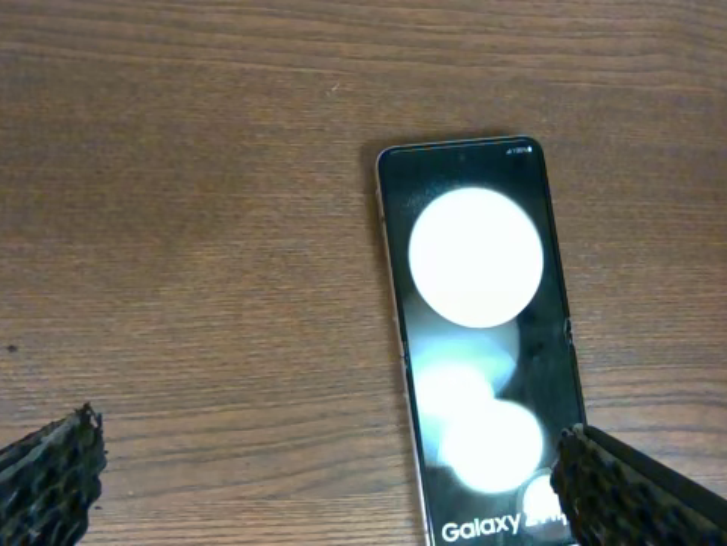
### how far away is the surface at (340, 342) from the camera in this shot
19.3 cm.

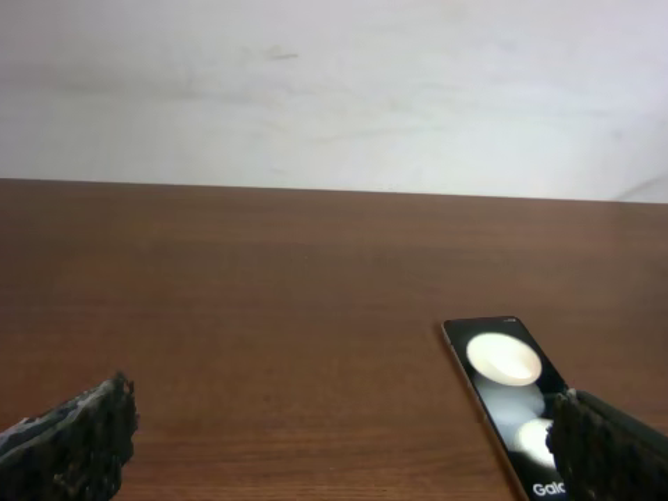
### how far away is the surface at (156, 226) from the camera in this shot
51.4 cm.

